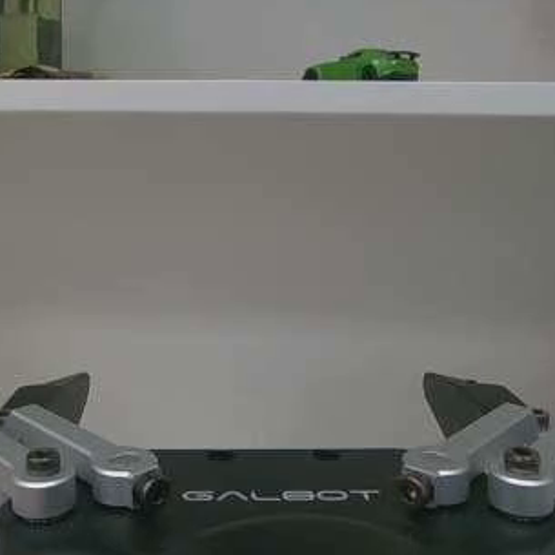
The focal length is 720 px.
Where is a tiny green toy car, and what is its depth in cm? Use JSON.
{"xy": [370, 66], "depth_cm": 45.6}
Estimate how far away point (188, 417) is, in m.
0.69
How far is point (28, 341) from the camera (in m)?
0.69
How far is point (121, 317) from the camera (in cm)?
68.2
